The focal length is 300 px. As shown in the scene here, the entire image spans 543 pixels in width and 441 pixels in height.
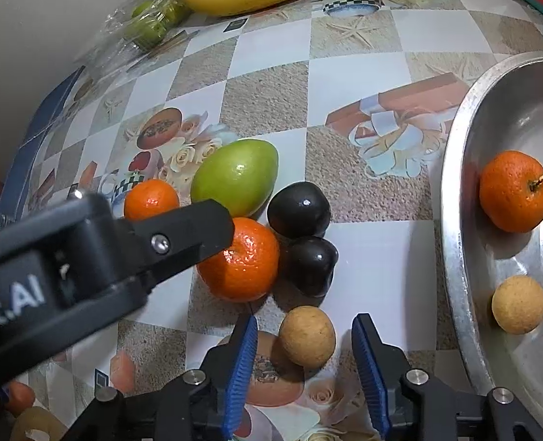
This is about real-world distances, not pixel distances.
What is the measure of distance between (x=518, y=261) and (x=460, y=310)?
0.055 metres

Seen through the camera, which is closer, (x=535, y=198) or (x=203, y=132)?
(x=535, y=198)

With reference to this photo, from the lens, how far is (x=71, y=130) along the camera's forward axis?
0.328m

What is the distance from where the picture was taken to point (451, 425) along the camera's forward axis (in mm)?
46

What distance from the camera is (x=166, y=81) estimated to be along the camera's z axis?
0.258 meters

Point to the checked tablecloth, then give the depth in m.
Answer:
(268,54), 0.210 m

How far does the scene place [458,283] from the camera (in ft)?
0.285

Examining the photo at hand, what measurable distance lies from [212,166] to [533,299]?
15.8cm

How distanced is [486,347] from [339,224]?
3.57 inches

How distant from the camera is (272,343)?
13.9 centimetres

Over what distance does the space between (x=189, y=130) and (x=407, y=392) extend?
215mm

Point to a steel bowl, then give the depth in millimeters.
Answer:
[462,145], 102 millimeters

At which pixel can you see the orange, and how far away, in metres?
[238,259], 0.127 metres

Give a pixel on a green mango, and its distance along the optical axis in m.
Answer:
[235,177], 0.142 m

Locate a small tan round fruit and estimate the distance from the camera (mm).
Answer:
[307,335], 113 mm

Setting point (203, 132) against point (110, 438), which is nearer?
point (110, 438)

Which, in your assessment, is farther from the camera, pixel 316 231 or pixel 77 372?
pixel 77 372

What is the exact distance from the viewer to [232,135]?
19.5 cm

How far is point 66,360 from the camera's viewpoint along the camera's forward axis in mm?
200

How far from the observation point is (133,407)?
0.065 metres

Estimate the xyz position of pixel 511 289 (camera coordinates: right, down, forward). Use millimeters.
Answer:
(96, 26, 88)

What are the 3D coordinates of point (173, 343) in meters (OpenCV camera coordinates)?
(-0.061, 0.072, 0.161)
